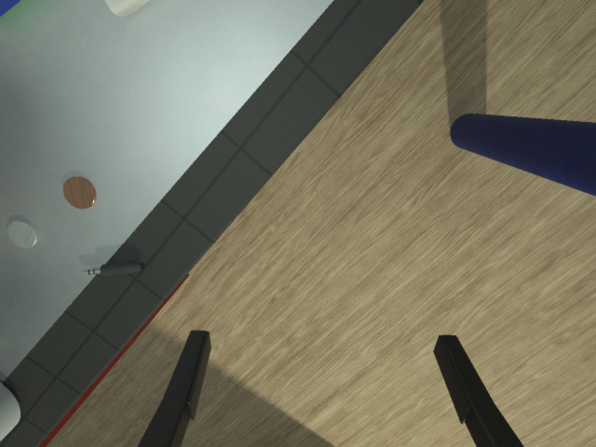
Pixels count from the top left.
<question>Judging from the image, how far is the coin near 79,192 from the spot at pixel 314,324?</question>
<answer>1026 mm</answer>
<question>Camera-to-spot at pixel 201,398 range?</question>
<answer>1303 mm</answer>
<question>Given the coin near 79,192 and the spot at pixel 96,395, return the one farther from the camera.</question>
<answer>the spot at pixel 96,395</answer>
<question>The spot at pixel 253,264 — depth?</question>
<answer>1115 mm</answer>
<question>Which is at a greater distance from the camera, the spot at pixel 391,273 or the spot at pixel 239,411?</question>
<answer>the spot at pixel 239,411</answer>
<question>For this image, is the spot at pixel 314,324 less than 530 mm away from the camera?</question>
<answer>no</answer>
